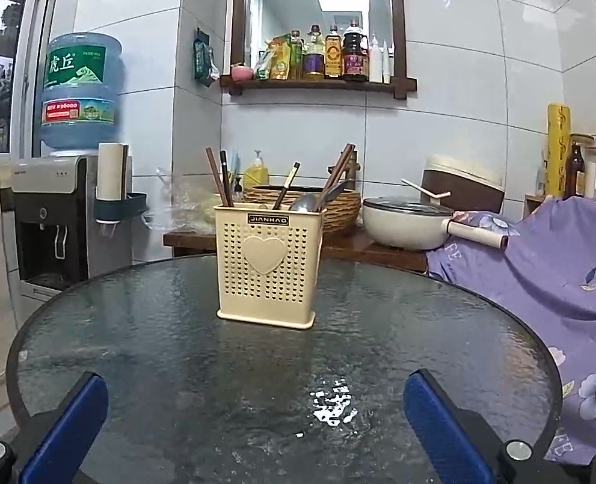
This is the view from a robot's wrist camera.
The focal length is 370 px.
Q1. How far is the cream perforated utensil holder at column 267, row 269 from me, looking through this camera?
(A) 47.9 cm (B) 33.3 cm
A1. A

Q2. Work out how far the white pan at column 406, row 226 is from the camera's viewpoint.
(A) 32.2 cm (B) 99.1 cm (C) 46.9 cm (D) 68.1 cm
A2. B

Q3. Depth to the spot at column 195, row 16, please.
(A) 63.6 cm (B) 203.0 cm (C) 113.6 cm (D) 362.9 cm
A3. C

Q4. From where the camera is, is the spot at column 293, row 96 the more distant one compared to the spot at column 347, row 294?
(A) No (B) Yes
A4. B

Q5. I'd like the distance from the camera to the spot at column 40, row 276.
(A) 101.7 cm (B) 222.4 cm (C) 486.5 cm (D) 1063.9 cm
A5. A

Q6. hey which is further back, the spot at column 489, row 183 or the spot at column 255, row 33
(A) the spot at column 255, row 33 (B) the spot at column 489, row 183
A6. A

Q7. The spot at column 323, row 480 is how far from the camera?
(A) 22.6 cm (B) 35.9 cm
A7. A

